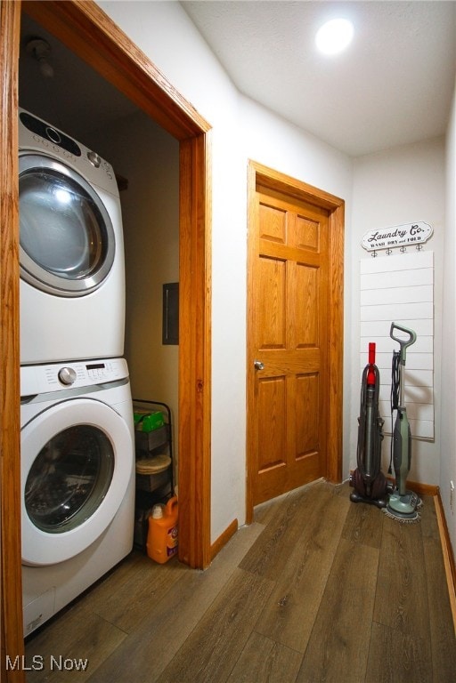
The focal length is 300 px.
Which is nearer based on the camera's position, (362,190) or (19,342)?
(19,342)

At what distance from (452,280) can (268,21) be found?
4.82ft

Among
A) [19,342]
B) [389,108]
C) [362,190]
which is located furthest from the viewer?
[362,190]

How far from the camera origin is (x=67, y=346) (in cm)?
113

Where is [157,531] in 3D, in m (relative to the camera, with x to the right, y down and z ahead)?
(-0.35, 0.93, 1.45)

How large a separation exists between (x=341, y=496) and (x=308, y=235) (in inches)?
74.0

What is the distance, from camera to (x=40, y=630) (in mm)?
1086

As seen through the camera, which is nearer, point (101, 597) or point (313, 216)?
point (101, 597)

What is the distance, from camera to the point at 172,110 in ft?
4.03

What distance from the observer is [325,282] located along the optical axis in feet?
7.48

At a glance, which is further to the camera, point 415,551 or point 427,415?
point 427,415

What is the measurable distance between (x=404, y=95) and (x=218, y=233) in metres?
1.38

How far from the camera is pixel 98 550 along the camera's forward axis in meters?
1.25

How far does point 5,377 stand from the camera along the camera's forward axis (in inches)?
26.2

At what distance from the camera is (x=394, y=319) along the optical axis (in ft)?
7.20

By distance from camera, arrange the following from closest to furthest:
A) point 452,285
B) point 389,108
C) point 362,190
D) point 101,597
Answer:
point 101,597 → point 452,285 → point 389,108 → point 362,190

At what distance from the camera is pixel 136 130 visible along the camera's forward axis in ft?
6.00

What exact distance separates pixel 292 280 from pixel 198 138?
104 centimetres

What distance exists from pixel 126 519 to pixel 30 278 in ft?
3.67

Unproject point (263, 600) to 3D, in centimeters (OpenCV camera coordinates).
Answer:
(15, 107, 123)

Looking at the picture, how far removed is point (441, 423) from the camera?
6.55 ft

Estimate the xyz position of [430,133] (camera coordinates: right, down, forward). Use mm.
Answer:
(1395, -1431, 2043)

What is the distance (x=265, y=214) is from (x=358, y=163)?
3.42 ft
